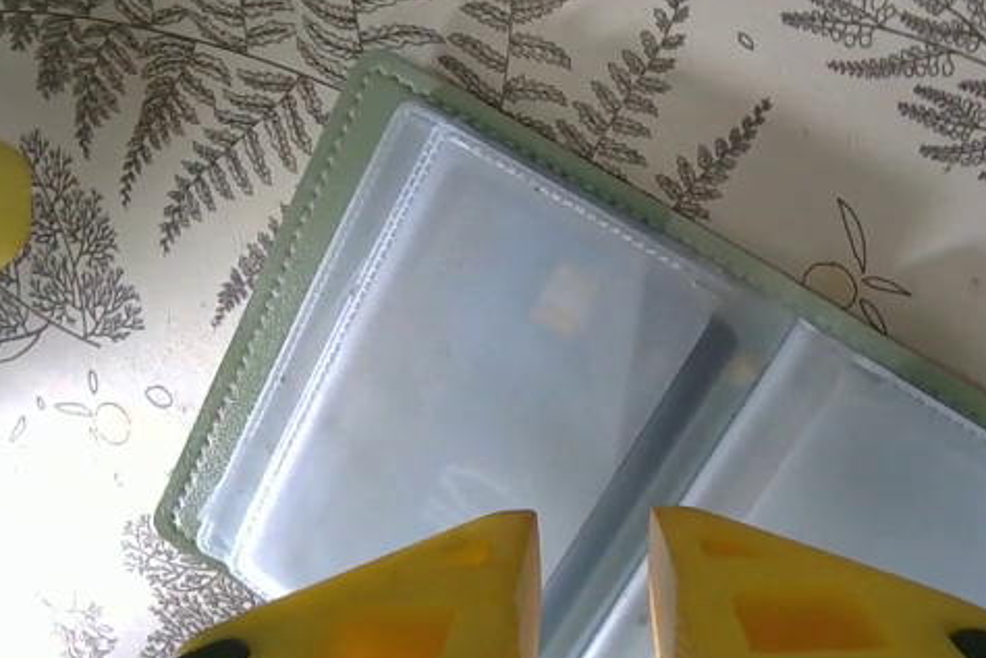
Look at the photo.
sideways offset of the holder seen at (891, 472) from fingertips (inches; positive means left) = -2
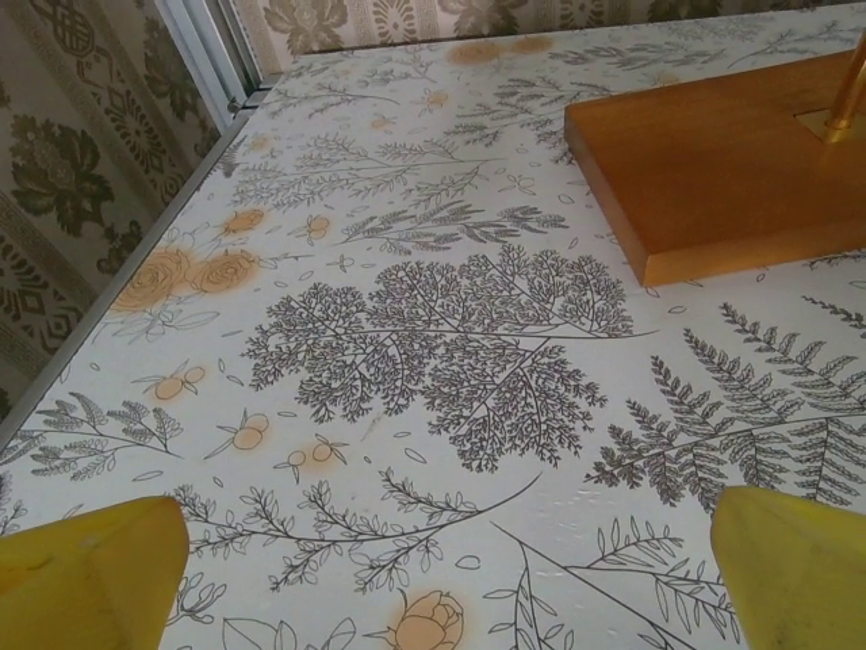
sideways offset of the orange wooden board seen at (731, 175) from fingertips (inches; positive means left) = -5
